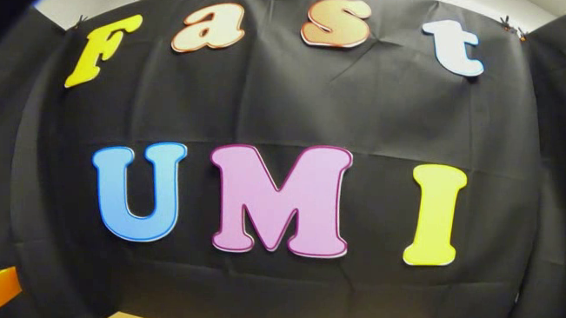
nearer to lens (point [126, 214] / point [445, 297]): point [445, 297]
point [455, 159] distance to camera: 660 mm
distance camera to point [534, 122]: 671 mm
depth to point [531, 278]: 523 mm
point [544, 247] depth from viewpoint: 526 mm
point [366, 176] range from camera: 655 mm
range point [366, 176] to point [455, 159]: 268 mm
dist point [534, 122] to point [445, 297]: 750 mm
